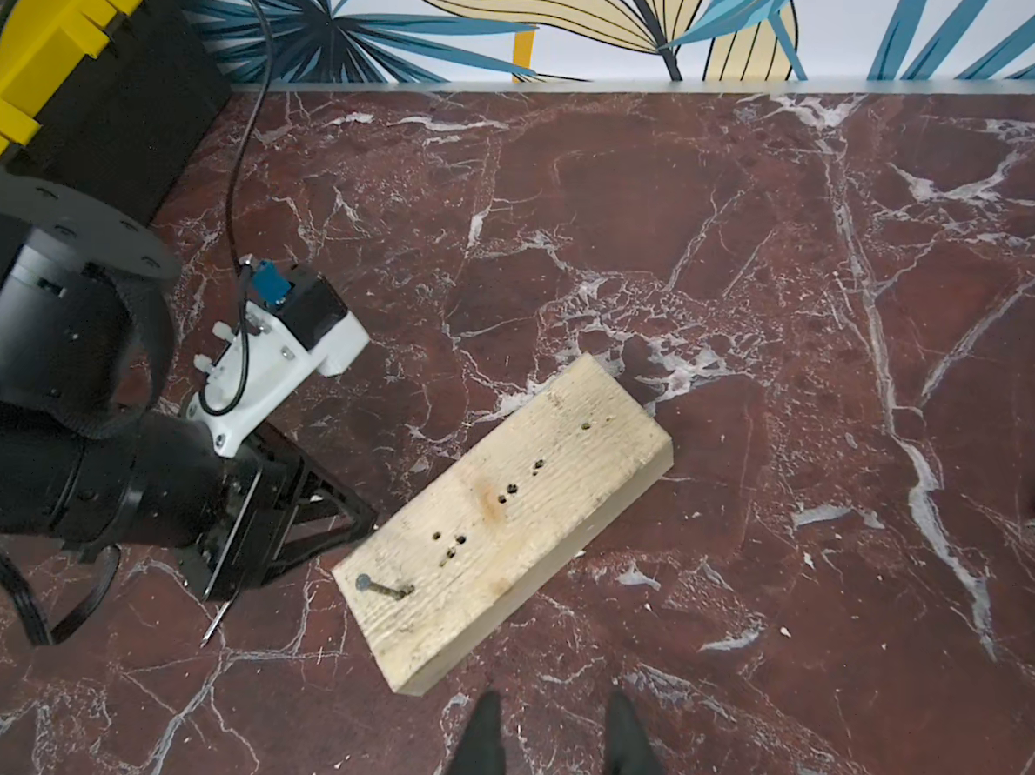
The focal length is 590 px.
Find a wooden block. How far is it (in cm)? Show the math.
Position in the image: (526, 498)
Opposite edges: (368, 641), (632, 399)
Apparent span = sqrt((632 - 368)^2 + (641 - 399)^2) = 358 px
Physical span ≈ 20.0 cm
Distance from the camera = focal length * physical span / apparent span = 590 * 20.0 / 358 = 33.0 cm
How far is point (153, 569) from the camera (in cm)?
42.1
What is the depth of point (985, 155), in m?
0.43
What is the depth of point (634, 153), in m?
0.51
